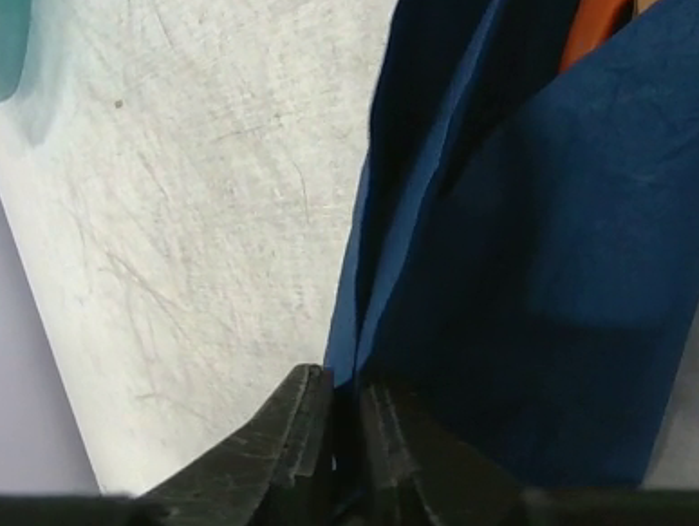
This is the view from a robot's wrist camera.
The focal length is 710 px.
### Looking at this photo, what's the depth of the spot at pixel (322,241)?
9.3 inches

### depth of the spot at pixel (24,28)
16.6 inches

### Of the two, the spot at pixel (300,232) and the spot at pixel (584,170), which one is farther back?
the spot at pixel (300,232)

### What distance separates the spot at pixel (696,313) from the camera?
5.3 inches

